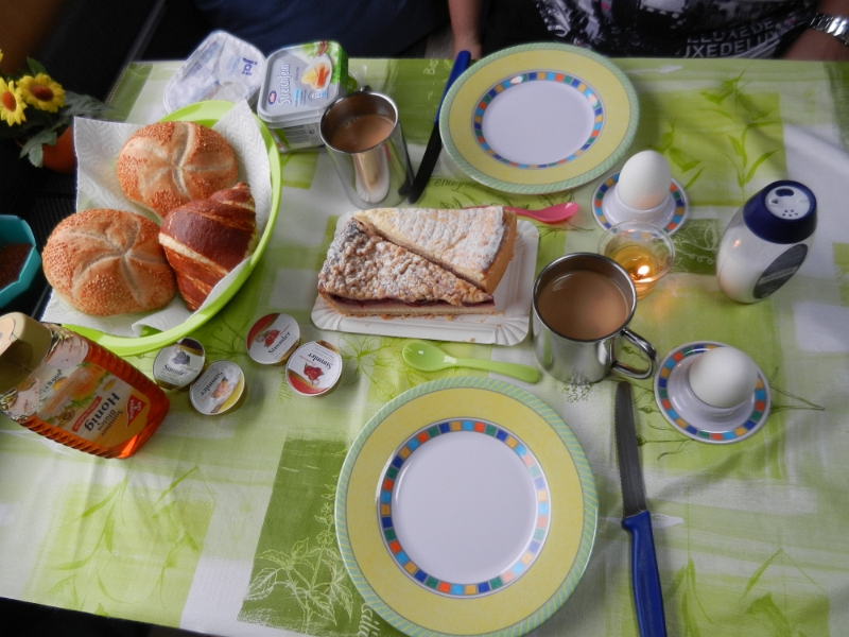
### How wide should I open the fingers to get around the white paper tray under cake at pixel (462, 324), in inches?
5.9 inches.

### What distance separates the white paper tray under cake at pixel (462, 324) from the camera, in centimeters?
60.9 centimeters.

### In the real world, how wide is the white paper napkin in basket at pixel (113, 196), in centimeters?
20.8 centimeters.

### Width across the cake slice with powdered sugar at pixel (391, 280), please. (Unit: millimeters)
61 millimeters.

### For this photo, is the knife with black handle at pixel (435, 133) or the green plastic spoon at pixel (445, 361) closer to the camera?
The green plastic spoon.

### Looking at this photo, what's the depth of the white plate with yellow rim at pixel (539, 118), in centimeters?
67.9 centimeters.

